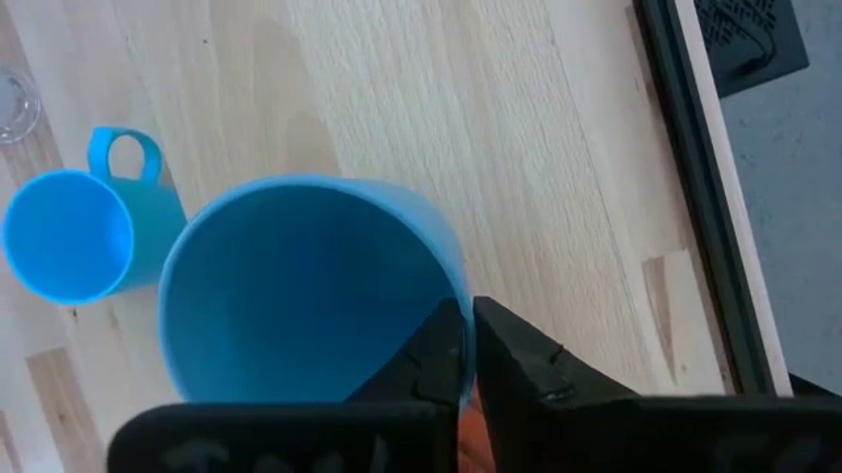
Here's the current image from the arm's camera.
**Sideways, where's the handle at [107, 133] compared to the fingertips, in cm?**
Left: 21.9 cm.

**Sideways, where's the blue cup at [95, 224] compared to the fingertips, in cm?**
Left: 26.6 cm.

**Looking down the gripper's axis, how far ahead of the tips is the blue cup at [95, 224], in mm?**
216 mm.

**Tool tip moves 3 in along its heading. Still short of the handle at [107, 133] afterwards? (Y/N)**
Y.

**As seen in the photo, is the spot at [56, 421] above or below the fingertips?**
Below.

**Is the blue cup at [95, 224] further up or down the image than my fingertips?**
Up.

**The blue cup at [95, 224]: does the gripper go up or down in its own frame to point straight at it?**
Down.

